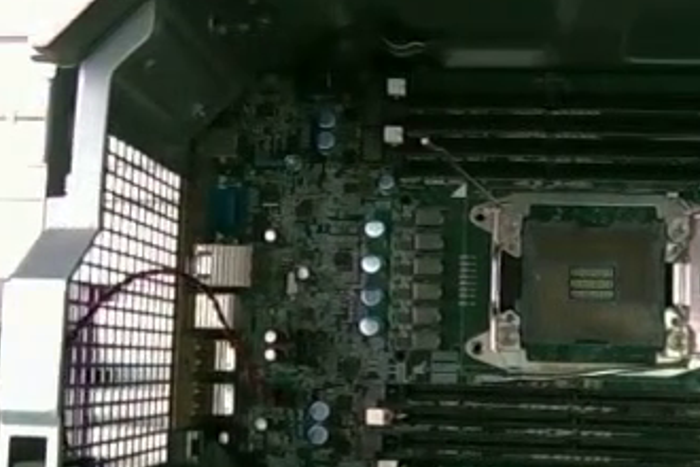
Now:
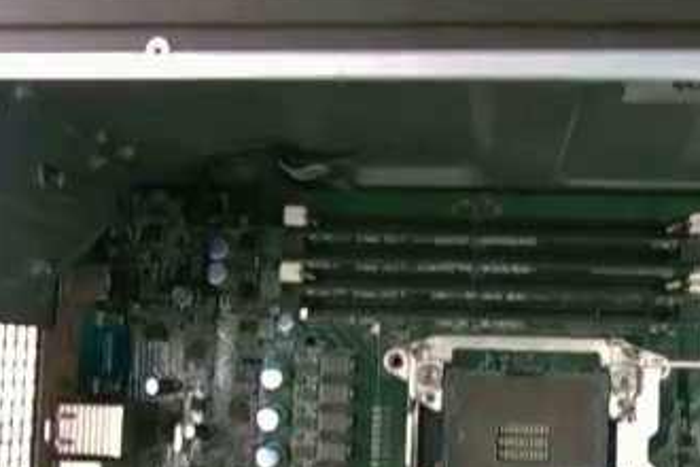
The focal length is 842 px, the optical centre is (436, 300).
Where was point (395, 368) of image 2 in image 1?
[480, 221]
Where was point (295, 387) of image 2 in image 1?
[393, 239]
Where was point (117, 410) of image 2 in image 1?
[247, 249]
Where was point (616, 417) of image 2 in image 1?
[671, 260]
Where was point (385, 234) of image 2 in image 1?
[469, 107]
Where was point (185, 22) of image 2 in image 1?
out of view
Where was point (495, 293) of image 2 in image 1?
[565, 157]
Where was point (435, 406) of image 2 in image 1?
[516, 253]
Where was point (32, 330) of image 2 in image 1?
[177, 178]
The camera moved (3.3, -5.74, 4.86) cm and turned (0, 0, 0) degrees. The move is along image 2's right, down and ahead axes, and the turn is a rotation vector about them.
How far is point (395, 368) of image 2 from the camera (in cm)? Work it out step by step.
In image 1: (480, 221)
Lens distortion: small
Corrected for the turn = (480, 221) rotated by (0, 0, 0) degrees = (480, 221)
Disparity in y = 221 − 368 = -147 px
Pixels from centre = 221 − 300 = -79 px
Depth = (focal length × move down − pixels from centre × move ahead) / disparity = (842 × (-5.74) − (-79) × 4.86) / (-147) = (-4833.08 − (-383.94)) / (-147) = -4449.14 / (-147) = 30.3 cm
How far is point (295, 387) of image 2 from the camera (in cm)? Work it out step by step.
In image 1: (393, 239)
Lens distortion: small
Corrected for the turn = (393, 239) rotated by (0, 0, 0) degrees = (393, 239)
Disparity in y = 239 − 387 = -148 px
Pixels from centre = 239 − 300 = -61 px
Depth = (focal length × move down − pixels from centre × move ahead) / disparity = (842 × (-5.74) − (-61) × 4.86) / (-148) = (-4833.08 − (-296.46)) / (-148) = -4536.62 / (-148) = 30.7 cm
